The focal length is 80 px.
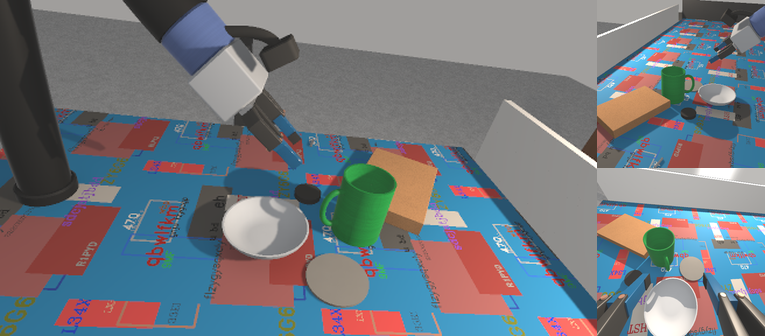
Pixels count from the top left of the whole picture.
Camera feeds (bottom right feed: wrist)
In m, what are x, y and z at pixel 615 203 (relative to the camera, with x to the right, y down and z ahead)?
(-0.370, -0.276, 0.473)

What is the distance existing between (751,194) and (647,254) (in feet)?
2.498

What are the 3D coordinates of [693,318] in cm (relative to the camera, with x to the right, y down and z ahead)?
(3.3, 17.0, 20.8)

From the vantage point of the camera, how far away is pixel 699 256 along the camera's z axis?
341 millimetres

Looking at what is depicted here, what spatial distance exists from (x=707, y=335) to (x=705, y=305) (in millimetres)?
67

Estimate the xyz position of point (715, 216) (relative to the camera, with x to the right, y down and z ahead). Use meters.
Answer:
(0.222, -0.224, 0.511)

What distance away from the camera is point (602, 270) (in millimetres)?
275

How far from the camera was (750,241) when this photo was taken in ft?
1.393

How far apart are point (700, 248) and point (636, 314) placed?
31.3 centimetres

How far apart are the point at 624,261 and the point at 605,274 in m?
0.062

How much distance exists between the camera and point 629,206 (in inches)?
18.69

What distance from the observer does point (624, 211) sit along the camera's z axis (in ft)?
1.456

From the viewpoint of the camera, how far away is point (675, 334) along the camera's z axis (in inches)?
7.57

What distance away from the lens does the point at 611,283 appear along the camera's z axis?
258mm

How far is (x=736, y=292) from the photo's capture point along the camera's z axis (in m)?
0.279

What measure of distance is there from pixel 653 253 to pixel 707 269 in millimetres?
210

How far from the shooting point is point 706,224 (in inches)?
18.18
